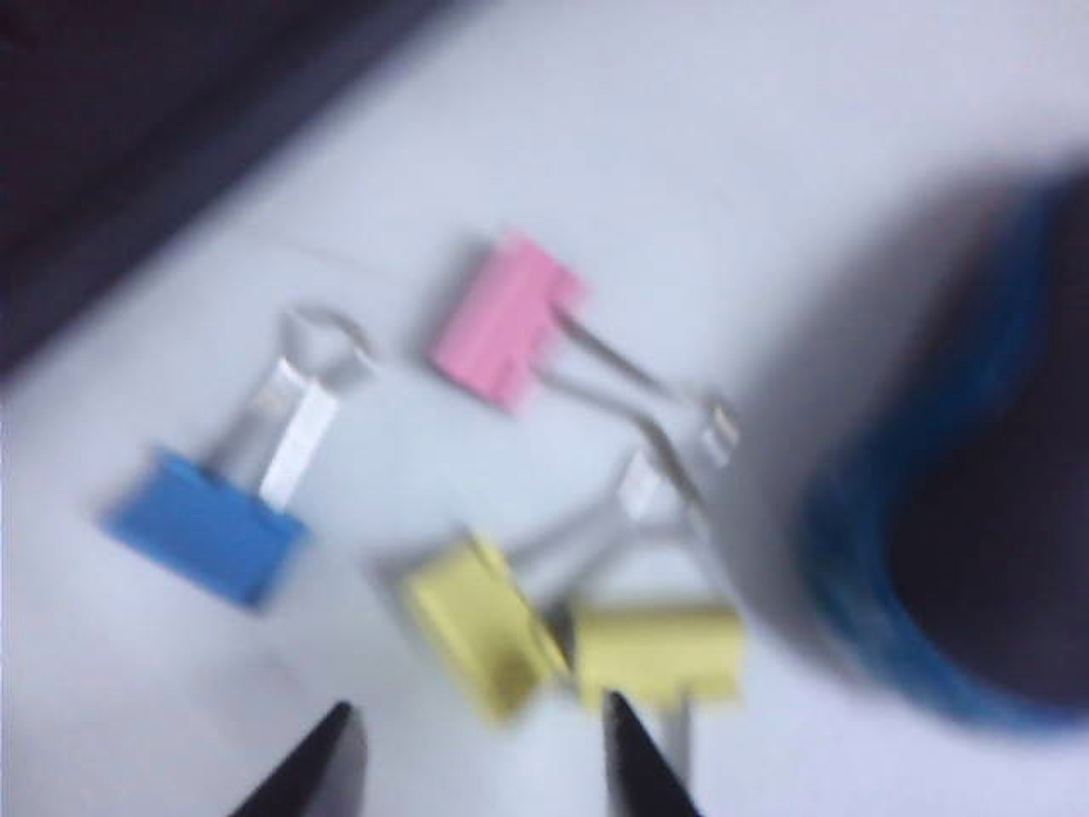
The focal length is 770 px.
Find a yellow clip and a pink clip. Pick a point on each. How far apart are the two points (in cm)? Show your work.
Yellow clip: at (467, 603), depth ≈ 12.1 cm
Pink clip: at (501, 332), depth ≈ 12.4 cm
Difference across the image ≈ 4.3 cm
Depth difference = 12.4 - 12.1 = 0.3 cm
Straight-line distance = sqrt(difference across the image^2 + depth difference^2) = sqrt(4.3^2 + 0.3^2) = 4.3 cm
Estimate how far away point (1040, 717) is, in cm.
10.2
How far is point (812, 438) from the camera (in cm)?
13.0
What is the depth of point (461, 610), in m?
0.121
